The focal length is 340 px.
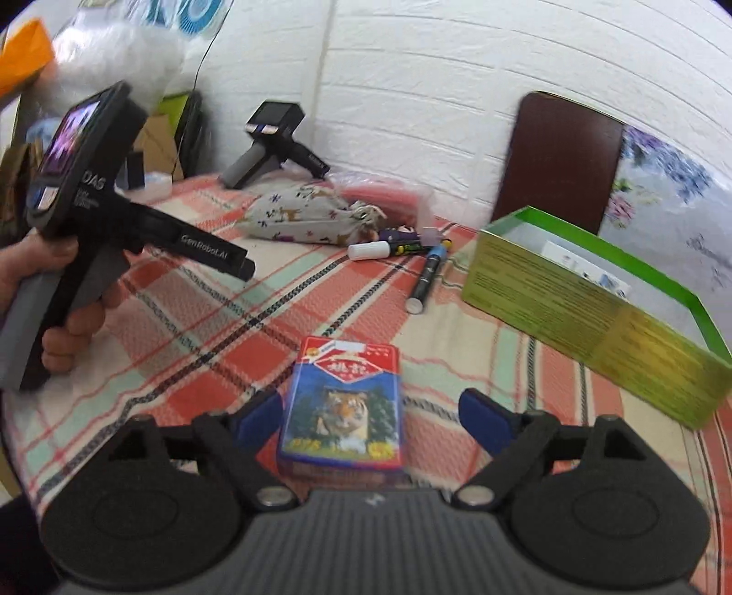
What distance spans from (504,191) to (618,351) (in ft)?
1.09

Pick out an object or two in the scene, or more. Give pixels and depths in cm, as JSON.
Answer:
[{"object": "plaid-covered counter", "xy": [183, 366], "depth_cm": 18.4}, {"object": "white-capped marker", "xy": [384, 250], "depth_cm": 34.1}, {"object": "open green box", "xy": [590, 298], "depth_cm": 22.5}, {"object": "soft patterned pouch", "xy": [302, 215], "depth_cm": 32.4}, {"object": "card box", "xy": [343, 408], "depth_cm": 16.0}, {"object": "dark pen", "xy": [428, 279], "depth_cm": 30.0}]

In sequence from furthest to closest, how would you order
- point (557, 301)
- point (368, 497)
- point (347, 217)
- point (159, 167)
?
1. point (159, 167)
2. point (347, 217)
3. point (557, 301)
4. point (368, 497)

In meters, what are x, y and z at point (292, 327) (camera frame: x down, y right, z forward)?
(0.008, -0.058, 0.236)

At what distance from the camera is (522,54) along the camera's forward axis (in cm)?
36.6

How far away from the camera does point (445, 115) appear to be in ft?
1.54

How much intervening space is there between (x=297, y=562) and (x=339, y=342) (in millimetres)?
162

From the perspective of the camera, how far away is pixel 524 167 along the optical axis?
0.44m

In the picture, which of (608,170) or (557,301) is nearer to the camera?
(557,301)

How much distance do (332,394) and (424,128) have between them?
0.49 m

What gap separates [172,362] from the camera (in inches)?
7.26

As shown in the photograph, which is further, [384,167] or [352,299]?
[384,167]

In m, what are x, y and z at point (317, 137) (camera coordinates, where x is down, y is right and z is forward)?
(-0.340, -0.110, 0.583)

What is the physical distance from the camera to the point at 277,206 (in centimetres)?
32.4

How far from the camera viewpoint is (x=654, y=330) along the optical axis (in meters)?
0.20

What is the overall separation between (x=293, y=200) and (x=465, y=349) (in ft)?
0.72

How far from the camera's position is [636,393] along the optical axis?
0.729 ft

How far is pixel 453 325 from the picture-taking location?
26.5cm
